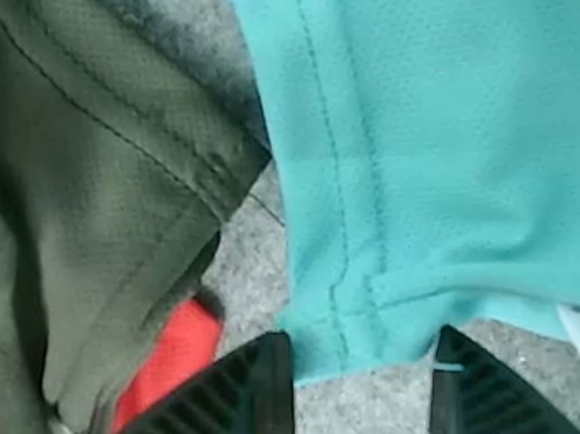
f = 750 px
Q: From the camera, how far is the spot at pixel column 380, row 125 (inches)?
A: Depth: 5.3 in.
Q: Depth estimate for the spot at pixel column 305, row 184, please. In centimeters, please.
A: It's about 13.3 cm away.
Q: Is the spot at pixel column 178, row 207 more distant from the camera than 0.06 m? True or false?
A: True.
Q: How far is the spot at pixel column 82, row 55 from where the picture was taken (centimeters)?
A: 13.3 cm from the camera.
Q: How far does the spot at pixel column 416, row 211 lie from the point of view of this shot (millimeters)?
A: 135 mm or so.
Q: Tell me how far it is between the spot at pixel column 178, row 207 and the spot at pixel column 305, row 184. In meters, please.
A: Best guess: 0.023 m.
